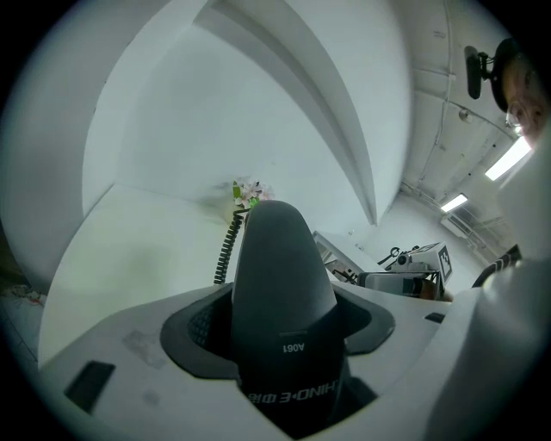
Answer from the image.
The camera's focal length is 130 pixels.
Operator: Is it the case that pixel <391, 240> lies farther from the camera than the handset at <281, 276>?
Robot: yes
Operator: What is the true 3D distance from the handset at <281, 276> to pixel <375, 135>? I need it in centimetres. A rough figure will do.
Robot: 107 centimetres
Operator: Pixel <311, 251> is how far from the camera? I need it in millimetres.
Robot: 99 millimetres
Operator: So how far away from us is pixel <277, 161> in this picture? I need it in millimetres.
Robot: 572 millimetres
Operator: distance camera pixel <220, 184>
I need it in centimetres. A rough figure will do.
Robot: 48 centimetres
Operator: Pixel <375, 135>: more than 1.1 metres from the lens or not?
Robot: no
